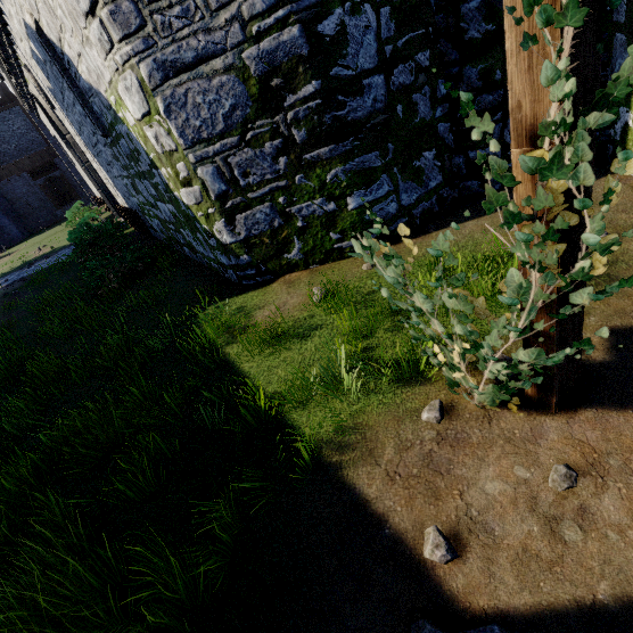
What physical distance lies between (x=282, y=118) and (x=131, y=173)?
6349mm

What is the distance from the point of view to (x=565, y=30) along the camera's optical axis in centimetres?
148

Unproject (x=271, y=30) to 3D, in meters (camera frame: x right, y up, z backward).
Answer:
(-0.57, 3.58, -4.76)

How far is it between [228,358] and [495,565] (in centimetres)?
402

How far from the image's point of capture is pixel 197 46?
498 cm

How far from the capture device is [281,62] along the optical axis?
493cm

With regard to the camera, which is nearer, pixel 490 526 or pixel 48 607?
pixel 490 526

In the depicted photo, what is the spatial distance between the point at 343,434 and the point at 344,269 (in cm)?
335

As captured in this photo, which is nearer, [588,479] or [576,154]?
[576,154]

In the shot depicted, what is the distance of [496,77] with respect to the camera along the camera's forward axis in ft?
19.3

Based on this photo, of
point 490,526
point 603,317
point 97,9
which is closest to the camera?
point 490,526

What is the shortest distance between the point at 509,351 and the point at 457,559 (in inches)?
78.6

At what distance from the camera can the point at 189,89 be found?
5.29 m

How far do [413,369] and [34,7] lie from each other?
9.80 metres

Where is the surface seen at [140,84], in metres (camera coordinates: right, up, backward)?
(-2.54, 3.32, -5.41)

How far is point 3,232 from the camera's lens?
111 feet

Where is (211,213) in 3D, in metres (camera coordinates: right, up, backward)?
(-1.83, 1.77, -6.43)

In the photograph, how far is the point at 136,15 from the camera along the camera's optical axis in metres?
4.89

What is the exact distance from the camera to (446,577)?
2236 millimetres

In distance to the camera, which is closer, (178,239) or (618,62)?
(618,62)

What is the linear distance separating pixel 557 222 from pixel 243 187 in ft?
16.7

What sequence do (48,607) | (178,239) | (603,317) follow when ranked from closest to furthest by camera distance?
(48,607) < (603,317) < (178,239)

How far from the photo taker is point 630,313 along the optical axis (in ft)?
11.1
